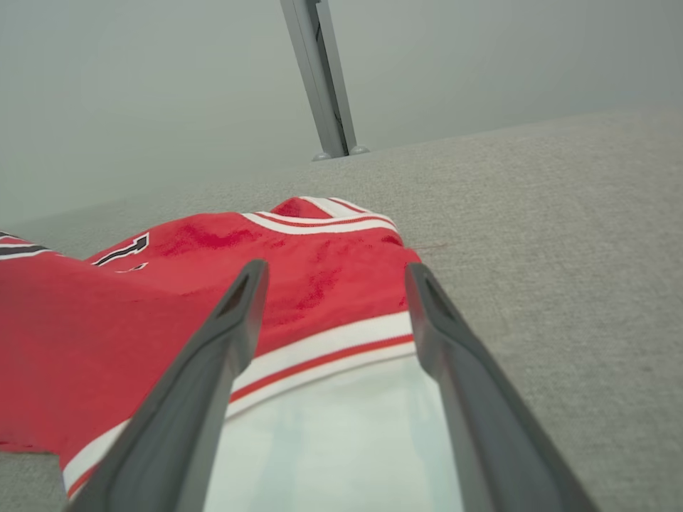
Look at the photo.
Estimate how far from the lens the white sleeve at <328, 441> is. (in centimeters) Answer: roughly 12.5 cm
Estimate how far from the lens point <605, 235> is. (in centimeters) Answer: roughly 17.5 cm
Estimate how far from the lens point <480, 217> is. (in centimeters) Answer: roughly 20.7 cm
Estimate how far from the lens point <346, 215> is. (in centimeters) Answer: roughly 19.7 cm
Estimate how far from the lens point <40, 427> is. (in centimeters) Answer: roughly 14.7 cm
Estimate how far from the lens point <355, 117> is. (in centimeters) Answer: roughly 59.5 cm
